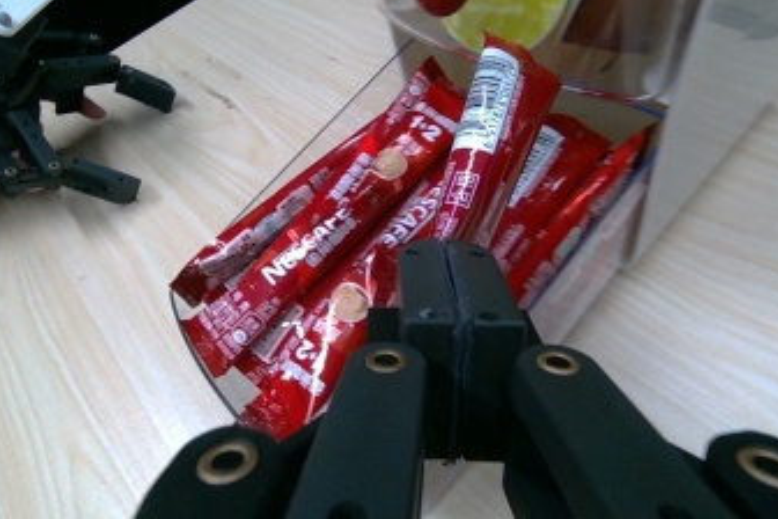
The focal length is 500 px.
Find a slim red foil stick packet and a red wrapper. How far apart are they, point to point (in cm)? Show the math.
Slim red foil stick packet: at (353, 202), depth: about 18.6 cm
Red wrapper: at (515, 86), depth: about 11.6 cm
Gap across the image: about 4.8 cm
Depth gap = 18.6 - 11.6 = 7.0 cm
Total distance = sqrt(gap across the image^2 + depth gap^2) = sqrt(4.8^2 + 7.0^2) = 8.5 cm
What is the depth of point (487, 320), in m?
0.078
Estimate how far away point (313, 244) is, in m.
0.183
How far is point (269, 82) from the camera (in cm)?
38.2
